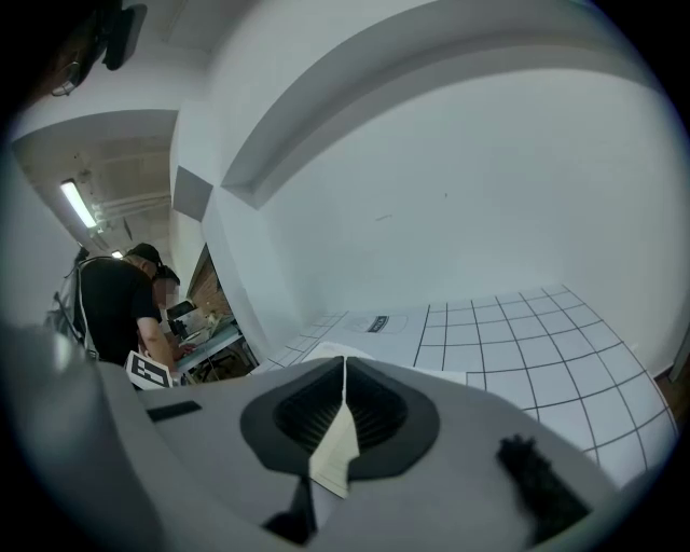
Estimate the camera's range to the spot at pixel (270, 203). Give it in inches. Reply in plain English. The camera sees the spot at pixel (270, 203) at a depth of 25.6 inches.
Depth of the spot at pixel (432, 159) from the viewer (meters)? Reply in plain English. The distance from the camera to the spot at pixel (432, 159) is 0.319 meters.
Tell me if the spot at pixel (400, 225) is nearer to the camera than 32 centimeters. No.
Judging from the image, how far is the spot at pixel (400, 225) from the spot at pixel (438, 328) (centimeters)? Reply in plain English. The spot at pixel (400, 225) and the spot at pixel (438, 328) sit about 27.7 centimeters from each other.
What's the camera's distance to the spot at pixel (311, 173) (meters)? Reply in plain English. The estimated depth of the spot at pixel (311, 173) from the camera is 0.500 meters.
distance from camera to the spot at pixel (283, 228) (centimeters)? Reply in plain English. Along the camera's viewing axis, the spot at pixel (283, 228) is 65.8 centimeters out.
